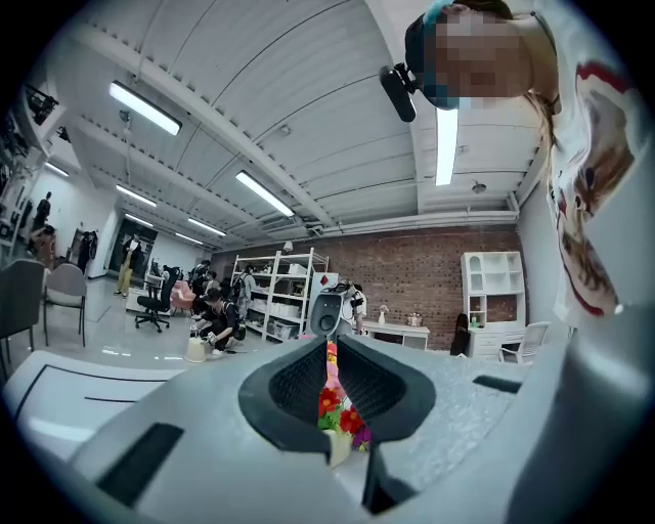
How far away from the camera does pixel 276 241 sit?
462.3 cm

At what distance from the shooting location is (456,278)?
222.9 centimetres

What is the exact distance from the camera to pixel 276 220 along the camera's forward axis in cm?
373.6

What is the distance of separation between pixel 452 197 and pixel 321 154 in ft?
7.725

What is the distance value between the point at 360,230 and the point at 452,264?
6.230 feet

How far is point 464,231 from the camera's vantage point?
2336 mm

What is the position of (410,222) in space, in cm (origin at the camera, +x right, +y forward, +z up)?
(152.2, 265.4, 68.6)

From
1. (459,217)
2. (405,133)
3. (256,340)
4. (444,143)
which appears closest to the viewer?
(444,143)

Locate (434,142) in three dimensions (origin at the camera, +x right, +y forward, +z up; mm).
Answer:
(1305, 1425, 1451)

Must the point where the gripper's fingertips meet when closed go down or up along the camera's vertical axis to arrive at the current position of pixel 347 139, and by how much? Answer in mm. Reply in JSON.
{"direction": "up", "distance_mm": 1577}

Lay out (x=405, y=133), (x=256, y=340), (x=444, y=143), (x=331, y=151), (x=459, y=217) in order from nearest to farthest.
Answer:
(x=444, y=143), (x=405, y=133), (x=331, y=151), (x=459, y=217), (x=256, y=340)

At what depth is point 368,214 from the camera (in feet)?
10.796

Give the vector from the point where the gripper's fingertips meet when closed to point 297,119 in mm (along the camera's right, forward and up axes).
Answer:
(-390, 1331, 1720)

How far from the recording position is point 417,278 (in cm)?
258.1

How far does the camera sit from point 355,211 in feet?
10.636

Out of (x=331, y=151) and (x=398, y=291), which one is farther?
(x=398, y=291)

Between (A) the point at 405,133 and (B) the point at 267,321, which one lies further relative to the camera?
(B) the point at 267,321

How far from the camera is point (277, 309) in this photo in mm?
3033

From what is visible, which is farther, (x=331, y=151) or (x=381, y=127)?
(x=331, y=151)

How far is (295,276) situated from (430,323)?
2673 mm

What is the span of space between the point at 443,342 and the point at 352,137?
11.113 ft

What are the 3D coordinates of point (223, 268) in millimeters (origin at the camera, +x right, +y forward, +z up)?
(-4052, 5237, -364)

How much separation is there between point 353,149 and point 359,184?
704 mm

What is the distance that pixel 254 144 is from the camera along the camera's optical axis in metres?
1.751

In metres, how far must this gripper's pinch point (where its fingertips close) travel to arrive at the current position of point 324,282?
2.693

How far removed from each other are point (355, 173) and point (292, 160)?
1.002m

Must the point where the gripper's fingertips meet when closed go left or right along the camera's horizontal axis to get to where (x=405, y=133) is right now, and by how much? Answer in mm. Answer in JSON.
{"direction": "right", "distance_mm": 903}
